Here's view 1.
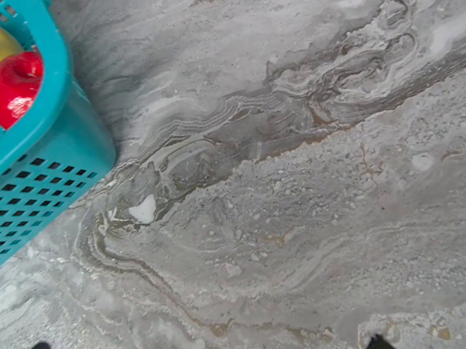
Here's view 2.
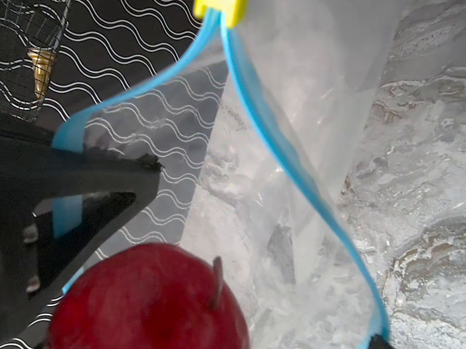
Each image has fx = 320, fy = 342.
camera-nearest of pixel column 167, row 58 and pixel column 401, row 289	Pixel column 401, row 289.
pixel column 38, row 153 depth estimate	9.6 centimeters.
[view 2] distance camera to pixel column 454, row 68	28.8 centimeters.
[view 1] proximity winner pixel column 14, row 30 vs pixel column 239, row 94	Pixel column 239, row 94.
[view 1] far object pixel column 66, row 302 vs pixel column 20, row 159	Pixel column 66, row 302.
